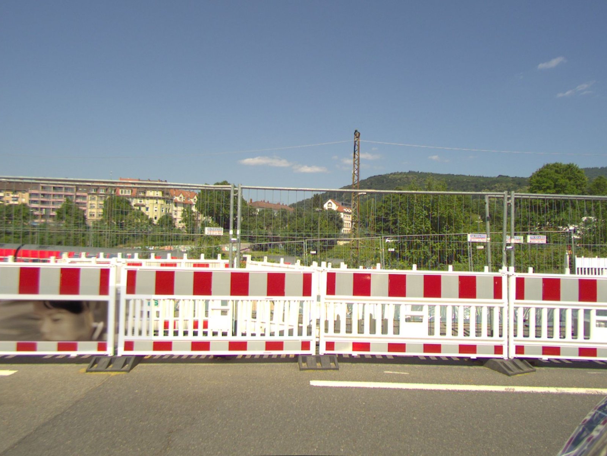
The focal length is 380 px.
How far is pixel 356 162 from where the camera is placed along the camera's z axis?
103ft

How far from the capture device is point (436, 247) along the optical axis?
20.6m

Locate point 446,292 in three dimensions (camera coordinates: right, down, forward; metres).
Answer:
(5.33, 2.31, 14.08)

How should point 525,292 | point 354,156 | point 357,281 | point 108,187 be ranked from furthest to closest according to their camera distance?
point 108,187, point 354,156, point 357,281, point 525,292

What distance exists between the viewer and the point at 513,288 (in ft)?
43.7

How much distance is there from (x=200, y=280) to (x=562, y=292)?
18981 millimetres

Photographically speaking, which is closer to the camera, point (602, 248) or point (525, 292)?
point (525, 292)

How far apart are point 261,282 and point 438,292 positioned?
10.1 meters

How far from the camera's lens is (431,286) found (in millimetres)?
14279

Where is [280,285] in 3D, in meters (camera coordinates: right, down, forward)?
(-1.10, 2.63, 18.05)

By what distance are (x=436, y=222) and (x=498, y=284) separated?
250 inches

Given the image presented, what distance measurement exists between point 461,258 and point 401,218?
3818 mm

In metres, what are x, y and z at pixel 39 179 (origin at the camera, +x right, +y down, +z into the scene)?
(-3.18, -0.56, 4.53)

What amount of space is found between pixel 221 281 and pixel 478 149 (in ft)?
70.4

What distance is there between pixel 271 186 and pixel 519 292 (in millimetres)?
11900

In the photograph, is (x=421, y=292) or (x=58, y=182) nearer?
(x=58, y=182)

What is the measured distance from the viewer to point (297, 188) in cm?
473

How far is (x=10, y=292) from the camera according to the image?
3.99m

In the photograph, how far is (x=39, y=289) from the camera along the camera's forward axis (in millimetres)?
3900

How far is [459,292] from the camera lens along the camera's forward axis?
1394 cm

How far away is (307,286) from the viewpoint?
52.5 feet

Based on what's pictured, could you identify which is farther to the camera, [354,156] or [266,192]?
[354,156]

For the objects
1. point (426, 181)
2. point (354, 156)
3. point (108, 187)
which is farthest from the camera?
point (108, 187)
